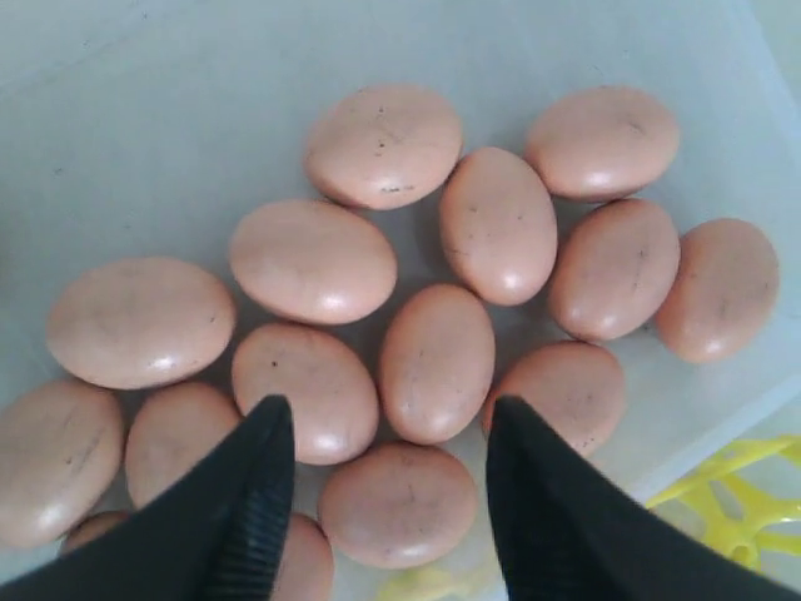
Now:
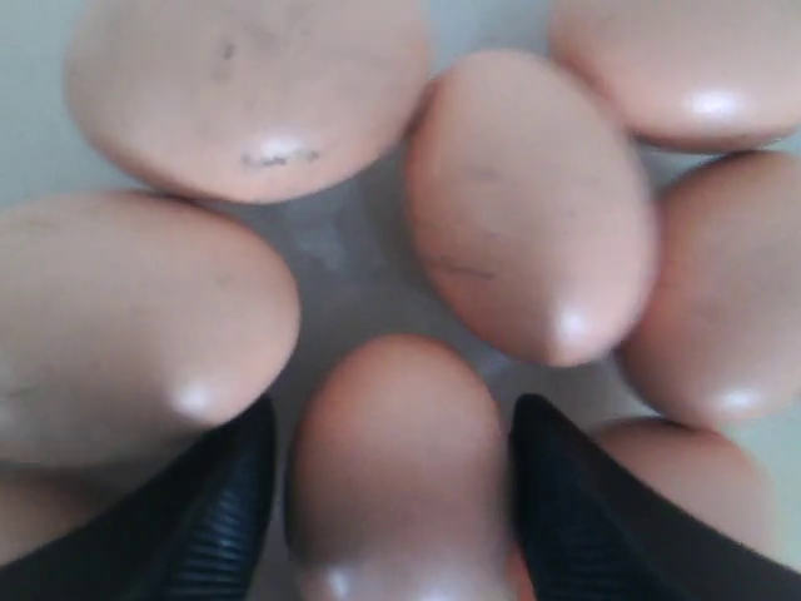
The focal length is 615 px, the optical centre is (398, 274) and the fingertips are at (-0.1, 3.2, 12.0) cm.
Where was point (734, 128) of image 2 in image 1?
[608, 190]
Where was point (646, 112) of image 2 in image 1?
[565, 184]
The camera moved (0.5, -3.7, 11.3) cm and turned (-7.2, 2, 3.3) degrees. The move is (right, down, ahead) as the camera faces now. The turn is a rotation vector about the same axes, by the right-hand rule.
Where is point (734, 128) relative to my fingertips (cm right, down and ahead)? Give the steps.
Match in image 1: (608, 190)
Lens distortion: small
With the camera's turn undone = (608, 190) rotated by (7.2, -2, -3.3) degrees = (582, 99)
Disparity in x = 582 − 734 = -152 px
Pixels from centre = 582 − 398 = 184 px
Depth = (focal length × move right − pixels from centre × move ahead) ÷ disparity = (615 × 0.5 − 184 × 11.3) ÷ (-152) = (307.5 − 2079.2) ÷ (-152) = -1771.7 ÷ (-152) = 11.7 cm
Right of the camera = (x − centre x) × depth ÷ focal length = (734 − 398) × 11.7 ÷ 615 = 6.4 cm
Down from the camera = (y − centre y) × depth ÷ focal length = (128 − 274) × 11.7 ÷ 615 = -2.8 cm
Offset = (right, down, depth) − fingertips = (6.4, -2.8, 11.7) − (-0.1, 3.2, 12.0) = (6.5, -6.0, -0.3) cm
Would the fingertips close on that exact spot? no
